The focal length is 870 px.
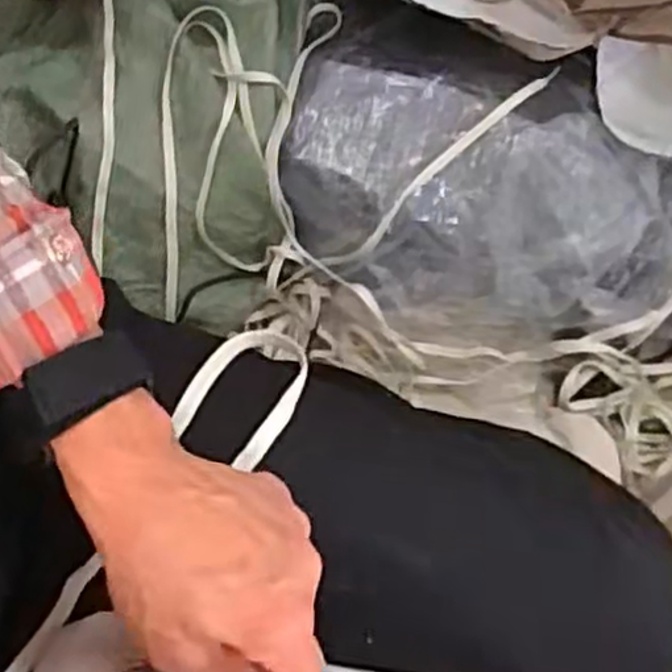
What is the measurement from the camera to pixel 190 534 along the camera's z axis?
12.81 inches

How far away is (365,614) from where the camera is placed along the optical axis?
39.8cm

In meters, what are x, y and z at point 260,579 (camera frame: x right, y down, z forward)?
(-0.029, 0.083, 0.329)

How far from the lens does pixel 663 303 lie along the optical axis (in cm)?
76.7

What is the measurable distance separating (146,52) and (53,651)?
46.0 centimetres

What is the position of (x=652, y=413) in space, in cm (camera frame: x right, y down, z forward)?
(26.3, 5.6, 80.5)

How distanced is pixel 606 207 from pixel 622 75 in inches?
4.10

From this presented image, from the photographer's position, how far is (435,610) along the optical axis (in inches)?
15.69

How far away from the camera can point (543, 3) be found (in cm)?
68.6

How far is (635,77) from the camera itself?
69.0 cm

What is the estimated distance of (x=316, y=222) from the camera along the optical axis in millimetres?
710

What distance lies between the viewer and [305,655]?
0.348 metres

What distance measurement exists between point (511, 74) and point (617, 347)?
0.253 m

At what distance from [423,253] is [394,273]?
0.029 m

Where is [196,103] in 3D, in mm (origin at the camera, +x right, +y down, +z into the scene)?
(-112, -188, 671)

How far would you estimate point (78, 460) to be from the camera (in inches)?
12.48
